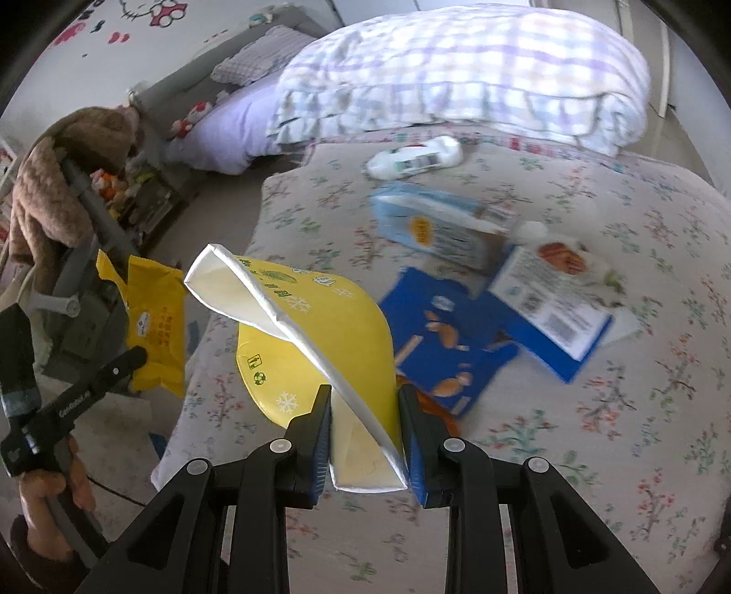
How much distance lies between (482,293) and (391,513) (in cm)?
16.7

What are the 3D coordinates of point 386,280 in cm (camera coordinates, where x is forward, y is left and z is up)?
(24.8, -1.7, 3.6)

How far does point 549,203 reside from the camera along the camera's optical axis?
0.226 m

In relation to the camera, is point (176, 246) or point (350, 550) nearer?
point (350, 550)

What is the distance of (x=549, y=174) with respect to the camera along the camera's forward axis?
0.787 feet

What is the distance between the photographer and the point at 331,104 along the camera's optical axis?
370 millimetres

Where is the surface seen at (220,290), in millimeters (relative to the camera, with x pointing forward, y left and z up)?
(120, 70, 15)

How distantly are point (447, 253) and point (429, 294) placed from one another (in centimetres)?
4.7

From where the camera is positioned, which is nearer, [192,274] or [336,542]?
[192,274]

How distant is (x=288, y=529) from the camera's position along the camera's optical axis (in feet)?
0.575

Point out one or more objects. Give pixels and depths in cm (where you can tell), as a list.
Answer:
- floral bedspread (594,457)
- white bottle (411,157): 27.4 cm
- light blue box (438,224): 20.8 cm
- checked quilt (457,63)
- yellow paper carton (319,329): 9.8 cm
- white-and-blue pack (553,297): 15.4 cm

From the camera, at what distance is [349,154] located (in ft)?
1.164

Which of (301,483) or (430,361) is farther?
(430,361)

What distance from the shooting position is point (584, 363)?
139mm

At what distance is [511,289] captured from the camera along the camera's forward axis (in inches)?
6.80

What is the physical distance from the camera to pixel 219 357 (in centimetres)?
27.6

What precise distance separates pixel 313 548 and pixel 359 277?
0.787ft

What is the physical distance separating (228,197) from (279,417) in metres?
1.373
